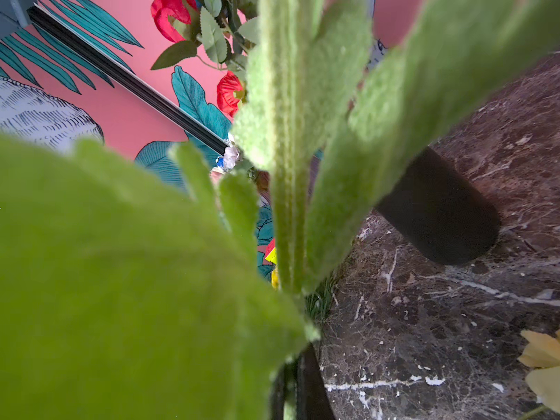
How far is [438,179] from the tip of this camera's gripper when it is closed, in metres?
0.231

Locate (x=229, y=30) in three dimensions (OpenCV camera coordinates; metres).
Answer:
(-0.065, -0.217, 0.312)

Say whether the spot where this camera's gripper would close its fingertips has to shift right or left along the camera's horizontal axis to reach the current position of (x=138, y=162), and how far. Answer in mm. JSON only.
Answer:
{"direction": "left", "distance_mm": 434}

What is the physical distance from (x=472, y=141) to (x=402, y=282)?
0.783ft

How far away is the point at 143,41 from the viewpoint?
0.671 metres

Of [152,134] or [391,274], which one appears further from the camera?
[152,134]

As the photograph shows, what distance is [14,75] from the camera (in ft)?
2.110

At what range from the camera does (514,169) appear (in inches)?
11.50

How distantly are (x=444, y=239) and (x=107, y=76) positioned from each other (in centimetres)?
97.6

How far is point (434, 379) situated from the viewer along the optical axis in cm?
24.9

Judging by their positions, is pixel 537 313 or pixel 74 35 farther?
pixel 74 35

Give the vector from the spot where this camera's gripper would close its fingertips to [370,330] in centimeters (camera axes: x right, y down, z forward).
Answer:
(13.4, 11.7, 25.5)

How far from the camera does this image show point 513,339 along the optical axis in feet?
0.698

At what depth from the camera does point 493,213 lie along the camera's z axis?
26.6cm

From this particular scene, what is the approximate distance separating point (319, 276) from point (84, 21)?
0.967 metres

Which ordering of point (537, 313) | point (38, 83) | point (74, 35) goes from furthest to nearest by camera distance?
point (74, 35) → point (38, 83) → point (537, 313)

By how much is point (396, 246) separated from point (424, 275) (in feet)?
0.242

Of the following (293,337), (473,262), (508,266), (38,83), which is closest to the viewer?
(293,337)

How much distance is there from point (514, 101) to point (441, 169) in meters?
0.231

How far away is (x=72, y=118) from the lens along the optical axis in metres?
0.682

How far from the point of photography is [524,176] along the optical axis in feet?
0.911

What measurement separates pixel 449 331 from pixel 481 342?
0.032 meters

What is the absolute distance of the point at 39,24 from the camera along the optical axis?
693 mm

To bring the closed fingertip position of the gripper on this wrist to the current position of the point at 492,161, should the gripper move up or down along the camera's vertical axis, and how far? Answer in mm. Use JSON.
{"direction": "up", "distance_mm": 116}

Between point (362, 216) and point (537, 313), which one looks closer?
point (362, 216)

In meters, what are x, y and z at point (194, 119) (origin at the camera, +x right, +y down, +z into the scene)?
(-0.292, -0.291, 0.825)

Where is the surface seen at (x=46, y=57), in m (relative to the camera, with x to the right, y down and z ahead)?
(-0.656, -0.399, 0.691)
